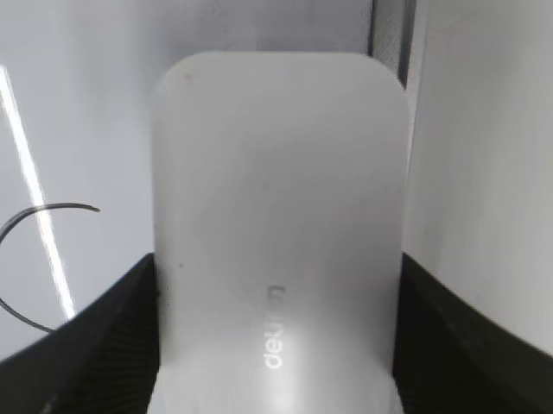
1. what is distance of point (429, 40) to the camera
13.6 cm
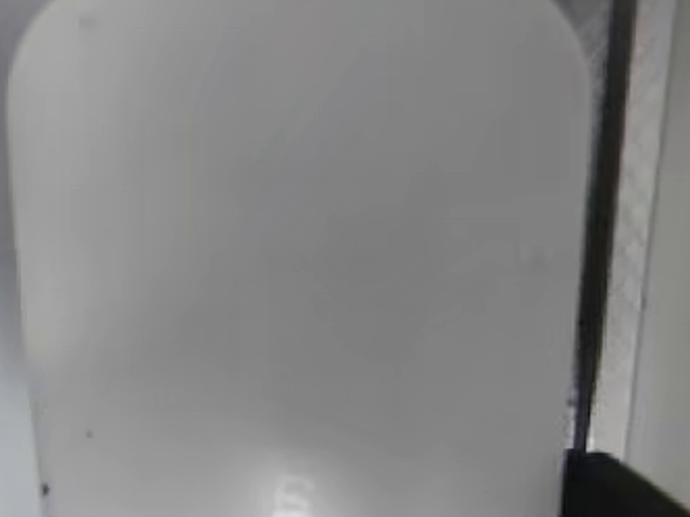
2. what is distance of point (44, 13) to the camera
9.9 cm
